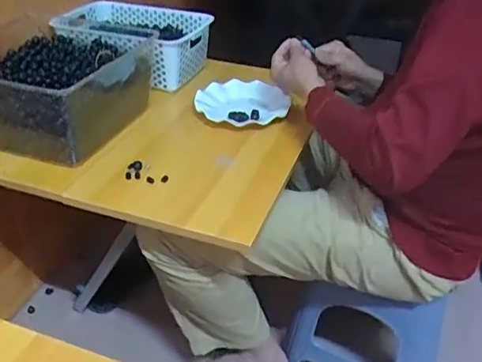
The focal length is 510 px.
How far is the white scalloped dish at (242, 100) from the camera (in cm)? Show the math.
Edges: (193, 100), (290, 106)
Physical size ≈ 18.3 cm
Size in pixels = √((290 − 193)² + (106 − 100)²) = 97 px
Distance from the camera = focal length × physical size ÷ size in pixels = 510 × 18.3 ÷ 97 = 96.2 cm
